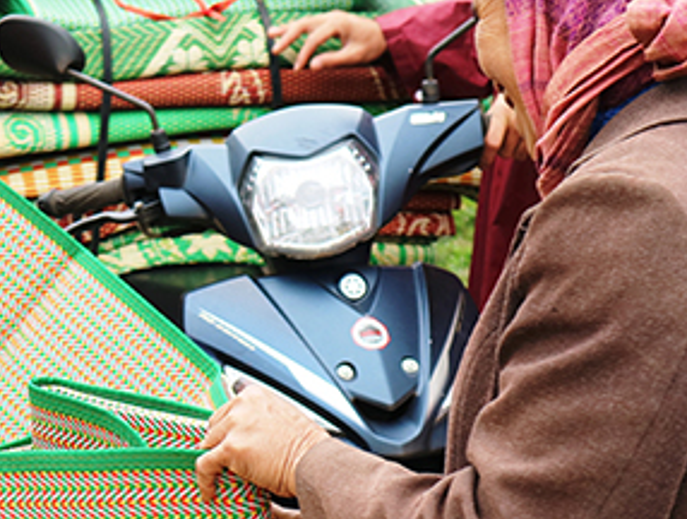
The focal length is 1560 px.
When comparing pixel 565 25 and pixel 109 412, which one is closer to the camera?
pixel 565 25

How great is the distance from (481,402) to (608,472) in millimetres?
200

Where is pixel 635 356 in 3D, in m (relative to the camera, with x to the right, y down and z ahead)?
(0.26, 0.09, 1.44)

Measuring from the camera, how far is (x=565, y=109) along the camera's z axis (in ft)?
5.33

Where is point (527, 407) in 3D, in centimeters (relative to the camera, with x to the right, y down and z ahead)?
(17, 14, 149)

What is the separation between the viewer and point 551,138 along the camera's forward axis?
164 cm

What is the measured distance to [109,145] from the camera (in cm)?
342

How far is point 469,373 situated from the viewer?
1618 millimetres

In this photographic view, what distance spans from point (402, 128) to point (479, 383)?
1172 millimetres

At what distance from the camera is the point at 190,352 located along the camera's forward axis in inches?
93.7

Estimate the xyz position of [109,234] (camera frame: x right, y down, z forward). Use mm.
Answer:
(-452, -49, 3002)

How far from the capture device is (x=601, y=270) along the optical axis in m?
1.46

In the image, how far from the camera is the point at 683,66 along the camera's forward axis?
61.2 inches

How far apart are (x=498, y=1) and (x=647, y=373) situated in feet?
1.80

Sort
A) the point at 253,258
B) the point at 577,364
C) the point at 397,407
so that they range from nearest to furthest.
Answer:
the point at 577,364 → the point at 397,407 → the point at 253,258

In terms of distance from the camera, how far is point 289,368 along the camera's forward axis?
2427 millimetres

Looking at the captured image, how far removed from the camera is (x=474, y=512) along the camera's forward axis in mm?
1521

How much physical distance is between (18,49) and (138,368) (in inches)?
27.8

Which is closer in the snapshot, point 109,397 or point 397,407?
point 109,397

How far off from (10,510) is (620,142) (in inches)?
36.3

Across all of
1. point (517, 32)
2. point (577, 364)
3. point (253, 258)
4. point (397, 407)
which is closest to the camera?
point (577, 364)

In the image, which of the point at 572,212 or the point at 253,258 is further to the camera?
the point at 253,258

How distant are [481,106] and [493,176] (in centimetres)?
55
